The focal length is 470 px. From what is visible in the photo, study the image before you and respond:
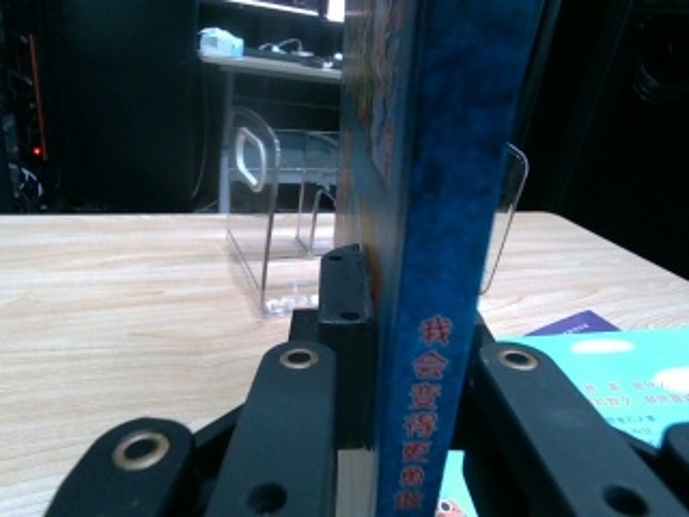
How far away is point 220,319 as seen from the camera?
1.225 feet

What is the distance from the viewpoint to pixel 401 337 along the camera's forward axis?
6.2 cm

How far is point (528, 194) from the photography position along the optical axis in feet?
5.49

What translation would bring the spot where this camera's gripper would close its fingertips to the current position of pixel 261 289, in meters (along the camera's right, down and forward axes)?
(-0.075, 0.018, 0.268)

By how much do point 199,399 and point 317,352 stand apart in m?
0.25

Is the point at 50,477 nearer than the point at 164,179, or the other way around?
the point at 50,477

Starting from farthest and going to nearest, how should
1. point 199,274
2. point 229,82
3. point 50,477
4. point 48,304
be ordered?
1. point 229,82
2. point 199,274
3. point 48,304
4. point 50,477

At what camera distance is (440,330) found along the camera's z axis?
0.06m

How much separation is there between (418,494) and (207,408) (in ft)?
0.79

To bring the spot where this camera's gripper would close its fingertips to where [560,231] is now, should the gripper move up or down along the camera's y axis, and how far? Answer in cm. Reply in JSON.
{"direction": "up", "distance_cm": 4.8}

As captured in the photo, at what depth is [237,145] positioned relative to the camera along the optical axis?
0.42m

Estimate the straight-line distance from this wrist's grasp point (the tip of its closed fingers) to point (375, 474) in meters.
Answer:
0.05

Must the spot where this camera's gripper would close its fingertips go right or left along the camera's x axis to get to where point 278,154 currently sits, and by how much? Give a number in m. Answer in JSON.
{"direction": "left", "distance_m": 0.054}

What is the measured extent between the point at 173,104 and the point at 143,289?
53.94 inches

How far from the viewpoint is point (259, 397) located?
0.212ft

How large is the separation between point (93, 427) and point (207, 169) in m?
1.79

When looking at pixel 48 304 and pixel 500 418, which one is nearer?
pixel 500 418

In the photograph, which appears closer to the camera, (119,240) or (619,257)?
(119,240)

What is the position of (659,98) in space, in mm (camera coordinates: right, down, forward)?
(951, -484, 1420)

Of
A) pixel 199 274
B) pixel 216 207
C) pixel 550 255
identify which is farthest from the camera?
pixel 216 207

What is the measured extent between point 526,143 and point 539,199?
0.22 meters

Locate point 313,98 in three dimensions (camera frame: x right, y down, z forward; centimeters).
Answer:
(-13.4, -68.7, 200.2)

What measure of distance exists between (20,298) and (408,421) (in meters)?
0.39

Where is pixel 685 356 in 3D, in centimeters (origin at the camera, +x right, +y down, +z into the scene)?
(23.2, 6.7, 31.9)

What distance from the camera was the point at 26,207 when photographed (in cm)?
151.1

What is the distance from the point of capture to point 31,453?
0.791ft

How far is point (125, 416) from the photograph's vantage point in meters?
0.27
